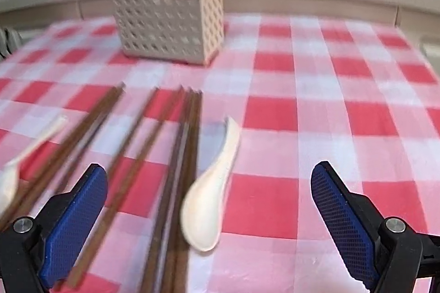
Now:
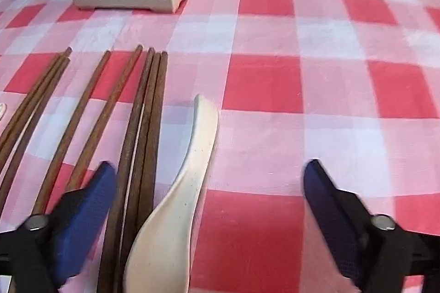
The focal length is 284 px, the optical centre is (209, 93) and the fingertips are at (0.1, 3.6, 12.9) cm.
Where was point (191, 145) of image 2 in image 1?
[223, 146]
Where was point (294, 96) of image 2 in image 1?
[292, 121]
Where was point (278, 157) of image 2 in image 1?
[280, 155]
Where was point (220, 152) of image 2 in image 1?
[242, 151]
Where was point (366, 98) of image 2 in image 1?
[342, 123]
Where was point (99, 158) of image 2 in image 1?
[154, 154]
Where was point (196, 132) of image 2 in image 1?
[226, 138]
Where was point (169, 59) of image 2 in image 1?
[204, 96]
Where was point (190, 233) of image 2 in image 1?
[222, 197]
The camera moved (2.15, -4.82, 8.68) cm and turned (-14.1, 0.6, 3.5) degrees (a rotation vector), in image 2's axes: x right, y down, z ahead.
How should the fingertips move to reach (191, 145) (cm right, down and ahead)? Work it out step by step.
Match in image 1: (223, 146)
Lens distortion: small
Corrected for the turn = (223, 146) rotated by (14.1, -0.6, -3.5) degrees = (221, 75)
Disparity in y = 75 - 145 = -70 px
Pixels from centre = 75 - 93 = -18 px
Depth = (focal length * move down - pixels from centre * move ahead) / disparity = (284 * (-4.82) - (-18) * 8.68) / (-70) = (-1368.88 - (-156.24)) / (-70) = -1212.64 / (-70) = 17.3 cm
Right of the camera = (x - centre x) * depth / focal length = (191 - 209) * 17.3 / 284 = -1.1 cm
Down from the camera = (y - centre y) * depth / focal length = (145 - 93) * 17.3 / 284 = 3.2 cm
Offset = (right, down, depth) - fingertips = (-1.1, 3.2, 17.3) - (0.1, 3.6, 12.9) = (-1.2, -0.4, 4.4) cm
Is that point where the fingertips would close? no
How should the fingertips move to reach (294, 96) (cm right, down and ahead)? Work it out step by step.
Match in image 1: (292, 121)
Lens distortion: small
Corrected for the turn = (292, 121) rotated by (14.1, -0.6, -3.5) degrees = (289, 46)
Disparity in y = 46 - 96 = -50 px
Pixels from centre = 46 - 93 = -47 px
Depth = (focal length * move down - pixels from centre * move ahead) / disparity = (284 * (-4.82) - (-47) * 8.68) / (-50) = (-1368.88 - (-407.96)) / (-50) = -960.92 / (-50) = 19.2 cm
Right of the camera ≈ 5.9 cm
Down from the camera ≈ 0.3 cm
Offset = (right, down, depth) - fingertips = (5.9, 0.3, 19.2) - (0.1, 3.6, 12.9) = (5.8, -3.3, 6.3) cm
Is that point where the fingertips would close? no
